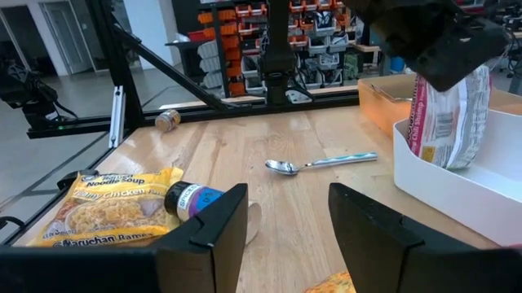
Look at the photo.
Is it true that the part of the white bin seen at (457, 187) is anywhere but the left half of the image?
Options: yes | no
yes
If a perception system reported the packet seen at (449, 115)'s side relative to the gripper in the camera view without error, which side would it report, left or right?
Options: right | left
right
